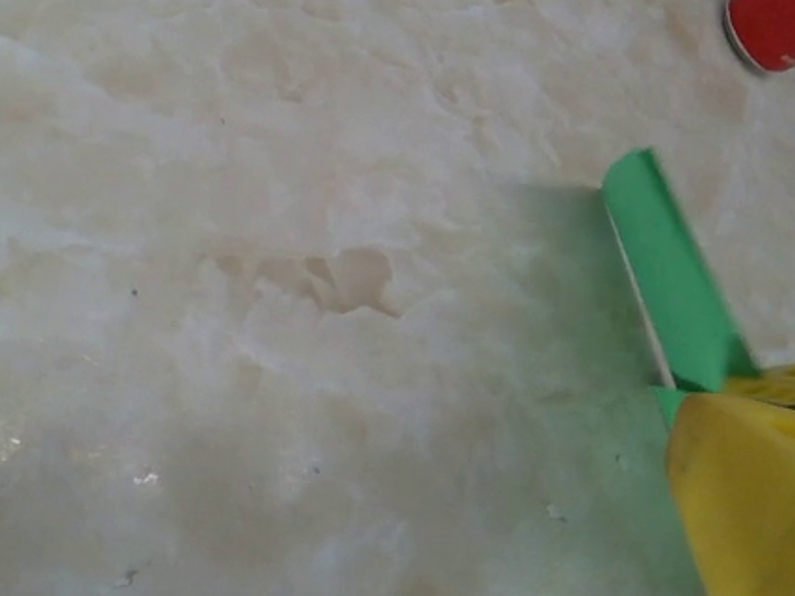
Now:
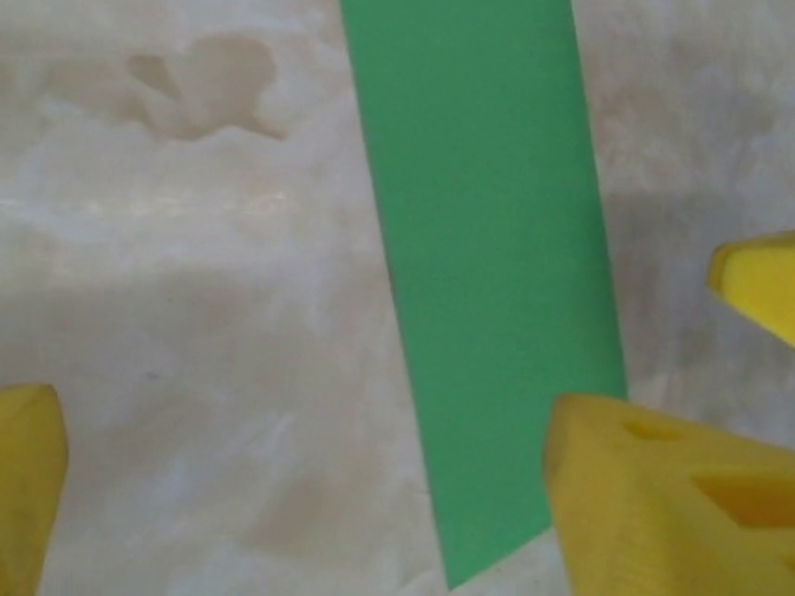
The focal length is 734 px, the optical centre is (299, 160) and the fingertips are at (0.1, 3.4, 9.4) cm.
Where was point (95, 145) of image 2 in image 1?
[286, 310]
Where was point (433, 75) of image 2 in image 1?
[496, 282]
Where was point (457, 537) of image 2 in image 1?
out of view
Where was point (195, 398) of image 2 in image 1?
[343, 492]
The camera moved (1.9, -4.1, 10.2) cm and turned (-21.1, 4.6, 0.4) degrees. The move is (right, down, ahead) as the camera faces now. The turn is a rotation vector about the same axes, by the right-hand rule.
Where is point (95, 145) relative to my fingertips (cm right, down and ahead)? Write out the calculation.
In image 1: (286, 310)
Lens distortion: small
With the camera's turn undone = (286, 310) rotated by (21.1, -4.6, -0.4) degrees = (227, 37)
Shift in x = 227 - 95 = 132 px
Pixels from centre = 227 - 299 = -72 px
Depth = (focal length * move right - pixels from centre * move ahead) / shift = (734 * 1.9 - (-72) * 10.2) / 132 = (1394.6 - (-734.4)) / 132 = 2129 / 132 = 16.1 cm
Right of the camera = (x - centre x) * depth / focal length = (95 - 299) * 16.1 / 734 = -4.5 cm
Down from the camera = (y - centre y) * depth / focal length = (145 - 160) * 16.1 / 734 = -0.3 cm
Offset = (right, down, depth) - fingertips = (-4.5, -0.3, 16.1) - (0.1, 3.4, 9.4) = (-4.6, -3.7, 6.7) cm
Is that point where the fingertips would close? no
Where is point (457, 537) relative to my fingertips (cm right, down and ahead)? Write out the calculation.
In image 1: out of view, so can't triangulate
Depth ~ 22.8 cm
Right of the camera = (x - centre x) * depth / focal length = (457 - 299) * 22.8 / 734 = 4.9 cm
Down from the camera = (y - centre y) * depth / focal length = (537 - 160) * 22.8 / 734 = 11.7 cm
Offset = (right, down, depth) - fingertips = (4.9, 11.7, 22.8) - (0.1, 3.4, 9.4) = (4.8, 8.3, 13.4) cm
Is that point where the fingertips would close? no
